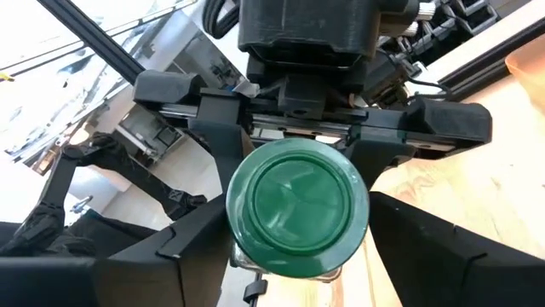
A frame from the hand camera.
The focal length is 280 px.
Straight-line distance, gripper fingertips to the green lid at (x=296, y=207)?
around 2.9cm

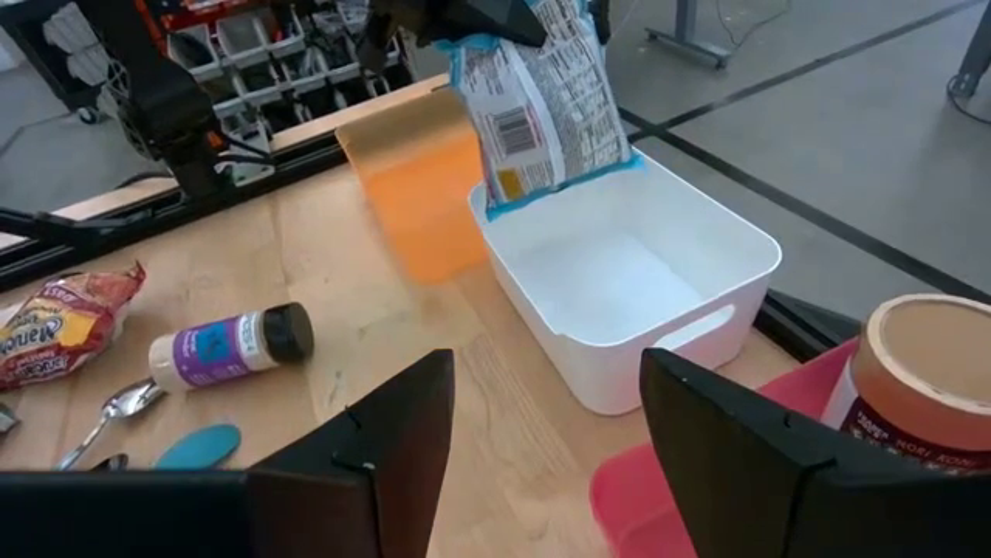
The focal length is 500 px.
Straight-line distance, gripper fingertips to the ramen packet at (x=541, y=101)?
around 24.3cm

